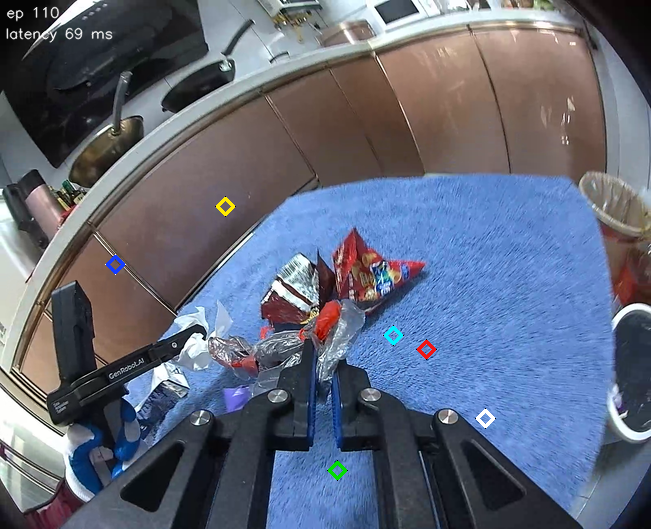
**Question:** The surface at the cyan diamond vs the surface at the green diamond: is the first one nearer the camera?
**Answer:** No.

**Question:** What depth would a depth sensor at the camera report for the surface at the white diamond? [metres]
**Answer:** About 0.120 m.

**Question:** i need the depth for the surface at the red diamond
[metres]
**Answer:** About 0.178 m.

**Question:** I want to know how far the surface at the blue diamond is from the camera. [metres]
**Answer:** About 0.437 m.

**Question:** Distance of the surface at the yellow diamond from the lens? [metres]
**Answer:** About 0.583 m.

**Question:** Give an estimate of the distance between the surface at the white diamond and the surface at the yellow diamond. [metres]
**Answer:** About 0.647 m.

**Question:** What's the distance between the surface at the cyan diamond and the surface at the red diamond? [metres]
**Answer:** About 0.034 m.

